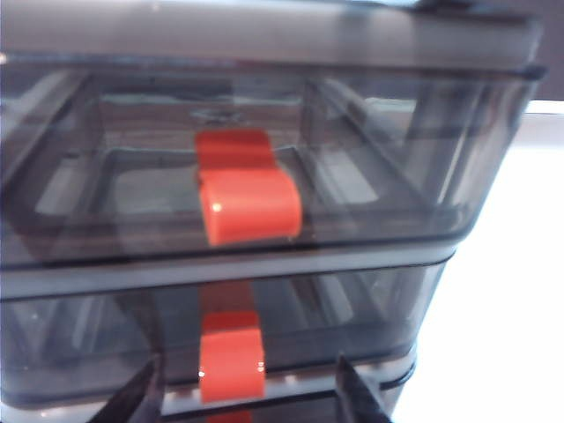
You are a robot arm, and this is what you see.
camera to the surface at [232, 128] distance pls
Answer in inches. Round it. 3in
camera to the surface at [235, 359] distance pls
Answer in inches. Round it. 4in
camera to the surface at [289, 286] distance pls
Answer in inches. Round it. 4in
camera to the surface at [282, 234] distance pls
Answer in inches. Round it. 3in
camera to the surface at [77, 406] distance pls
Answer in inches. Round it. 4in
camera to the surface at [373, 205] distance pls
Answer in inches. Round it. 4in
